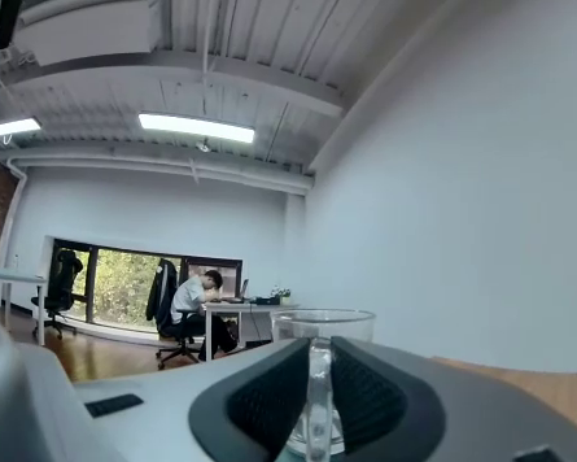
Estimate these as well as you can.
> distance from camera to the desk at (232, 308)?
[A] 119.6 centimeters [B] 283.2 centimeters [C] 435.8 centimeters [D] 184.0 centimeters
[D] 184.0 centimeters
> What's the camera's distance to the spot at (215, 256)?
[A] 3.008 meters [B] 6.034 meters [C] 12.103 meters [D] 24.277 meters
[A] 3.008 meters
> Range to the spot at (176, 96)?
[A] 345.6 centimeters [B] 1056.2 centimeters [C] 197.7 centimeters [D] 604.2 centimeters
[C] 197.7 centimeters
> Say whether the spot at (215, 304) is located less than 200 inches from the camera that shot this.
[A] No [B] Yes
[B] Yes
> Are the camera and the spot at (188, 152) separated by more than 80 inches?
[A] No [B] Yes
[B] Yes
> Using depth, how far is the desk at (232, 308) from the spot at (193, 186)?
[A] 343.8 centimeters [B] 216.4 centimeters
[B] 216.4 centimeters
